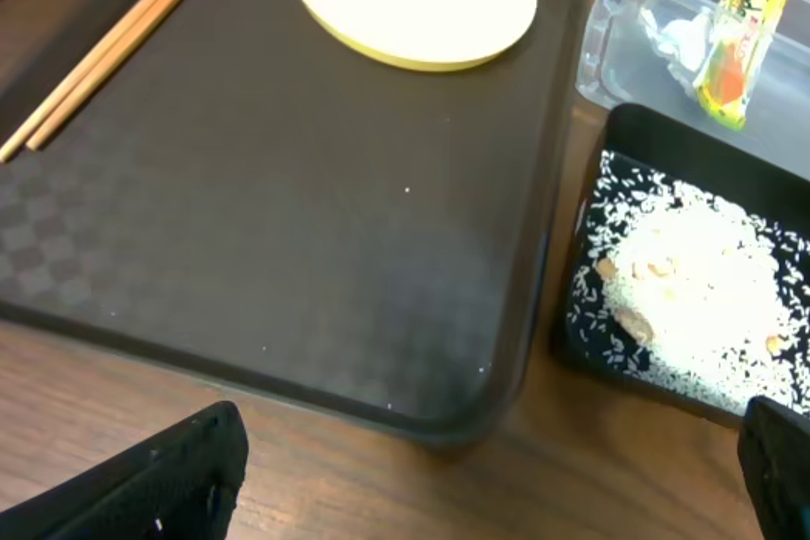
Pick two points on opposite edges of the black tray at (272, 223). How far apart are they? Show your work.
True size: about 27.9 cm
Opposite edges: (59, 136), (548, 221)
Apparent size = sqrt((548 - 59)^2 + (221 - 136)^2) = 496 px
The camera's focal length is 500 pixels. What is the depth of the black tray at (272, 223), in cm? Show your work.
Distance = focal length * true size / apparent size = 500 * 27.9 / 496 = 28.1 cm
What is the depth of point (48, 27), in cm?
29.0
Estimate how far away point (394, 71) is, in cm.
34.4
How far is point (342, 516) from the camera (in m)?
0.23
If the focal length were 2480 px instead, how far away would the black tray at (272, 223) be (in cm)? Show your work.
Distance = focal length * true size / apparent size = 2480 * 27.9 / 496 = 139.5 cm
